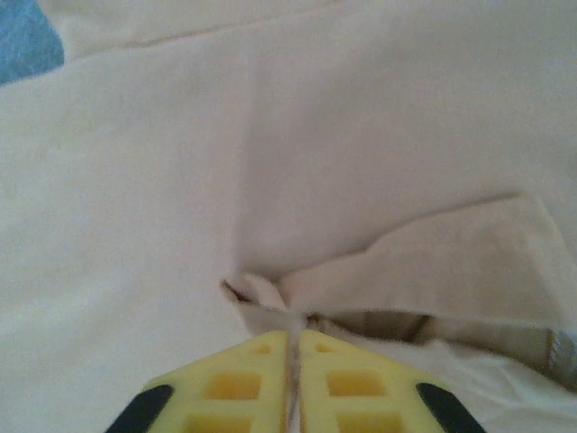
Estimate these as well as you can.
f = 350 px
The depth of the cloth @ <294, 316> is 11cm.
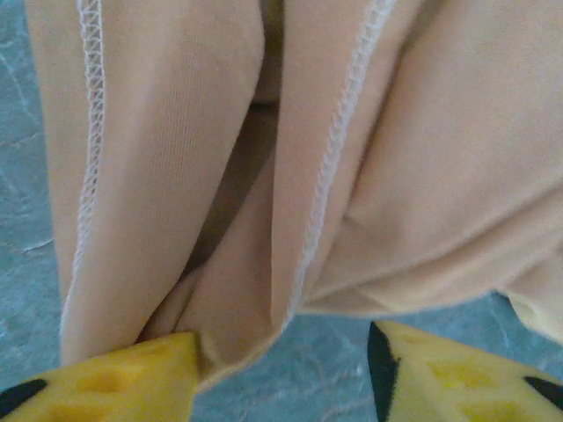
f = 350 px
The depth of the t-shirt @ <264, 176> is 9cm.
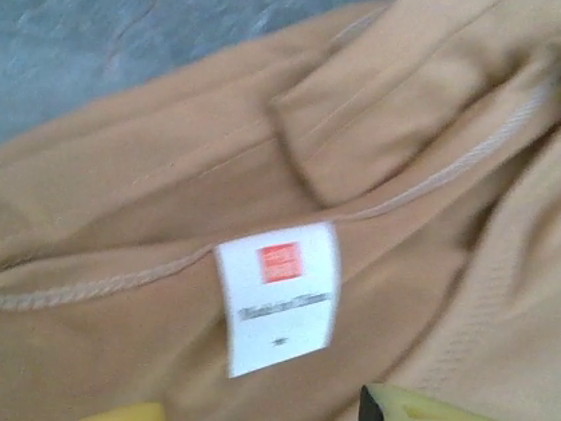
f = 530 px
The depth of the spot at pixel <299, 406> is 13cm.
